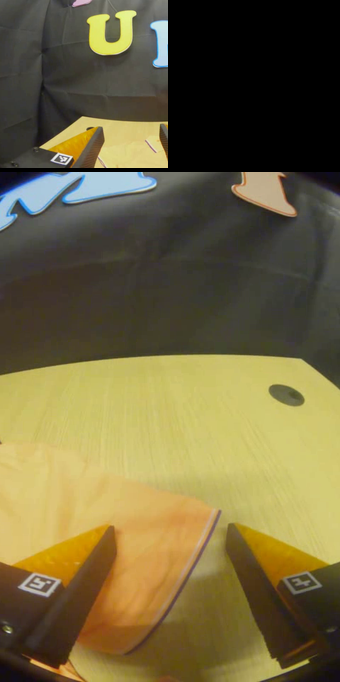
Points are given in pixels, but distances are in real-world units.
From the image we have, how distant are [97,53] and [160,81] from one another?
0.461 meters

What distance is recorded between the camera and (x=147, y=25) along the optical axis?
1.957 ft

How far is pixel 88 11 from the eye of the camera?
2.697ft

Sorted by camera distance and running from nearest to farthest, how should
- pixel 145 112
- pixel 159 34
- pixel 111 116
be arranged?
pixel 159 34 → pixel 145 112 → pixel 111 116

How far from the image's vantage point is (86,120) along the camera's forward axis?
84.9 cm

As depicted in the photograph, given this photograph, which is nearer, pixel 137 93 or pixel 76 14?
pixel 137 93

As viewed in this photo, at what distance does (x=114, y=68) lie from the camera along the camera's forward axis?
0.745 metres

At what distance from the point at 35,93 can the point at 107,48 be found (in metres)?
0.776

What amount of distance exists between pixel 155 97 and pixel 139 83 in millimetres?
140

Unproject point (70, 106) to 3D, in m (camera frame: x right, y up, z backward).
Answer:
(-0.116, -0.202, -0.984)

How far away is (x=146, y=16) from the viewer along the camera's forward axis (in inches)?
23.42

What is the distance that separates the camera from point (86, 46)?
0.840m

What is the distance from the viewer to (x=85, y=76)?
0.870 metres

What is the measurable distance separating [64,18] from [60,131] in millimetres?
1165

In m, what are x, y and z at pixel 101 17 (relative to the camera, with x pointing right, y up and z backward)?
(0.090, 0.529, -0.756)

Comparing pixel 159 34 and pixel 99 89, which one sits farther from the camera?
pixel 99 89

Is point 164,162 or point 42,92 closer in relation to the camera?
point 164,162

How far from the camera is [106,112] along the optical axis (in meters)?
0.819

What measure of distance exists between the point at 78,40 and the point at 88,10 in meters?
0.297

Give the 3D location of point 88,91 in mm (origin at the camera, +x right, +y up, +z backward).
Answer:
(32, -56, -869)

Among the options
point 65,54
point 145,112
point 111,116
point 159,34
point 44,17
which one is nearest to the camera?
point 159,34

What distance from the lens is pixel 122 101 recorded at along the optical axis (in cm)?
74.6

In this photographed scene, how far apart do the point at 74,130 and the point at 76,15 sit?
96.2cm
